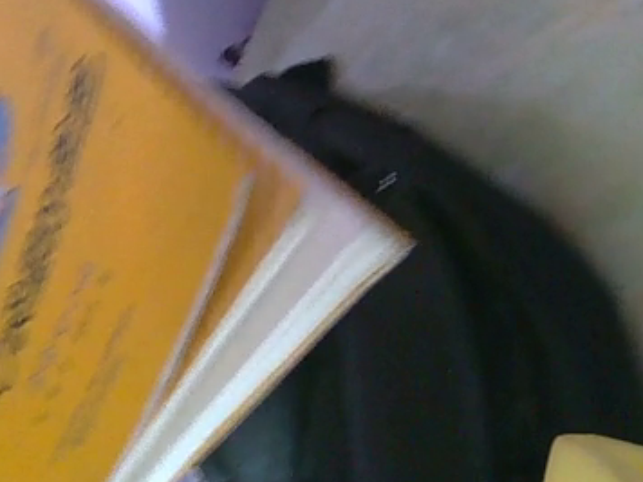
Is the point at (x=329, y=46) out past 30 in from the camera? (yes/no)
No.

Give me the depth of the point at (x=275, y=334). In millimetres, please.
140 mm.

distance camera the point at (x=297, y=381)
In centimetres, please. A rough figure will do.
40 cm.

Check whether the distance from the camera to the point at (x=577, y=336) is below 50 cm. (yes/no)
Yes.

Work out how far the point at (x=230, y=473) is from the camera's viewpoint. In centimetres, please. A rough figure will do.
43 cm.

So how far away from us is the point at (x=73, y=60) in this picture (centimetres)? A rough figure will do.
18 cm.

